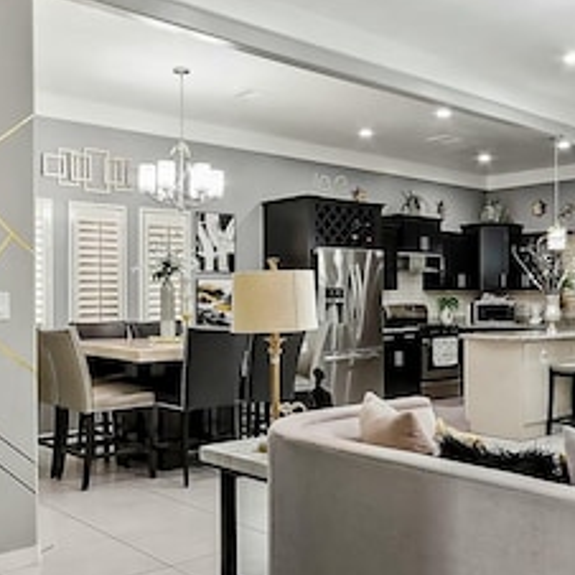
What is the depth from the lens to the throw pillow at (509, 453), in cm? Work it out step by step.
Edge pixels: (436, 439), (568, 469)
Real span across the line of sight ≈ 35.9 cm
Apparent span = √((568 − 436)² + (469 − 439)²) = 135 px
Focal length ≈ 780 px
Depth = focal length × real span ÷ apparent span = 780 × 35.9 ÷ 135 = 207.4 cm
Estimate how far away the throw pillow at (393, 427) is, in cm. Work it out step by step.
Edge pixels: (358, 424), (439, 424)
Real span across the line of sight ≈ 24.8 cm
Apparent span = 439 − 358 = 81 px
Depth = focal length × real span ÷ apparent span = 780 × 24.8 ÷ 81 = 238.8 cm
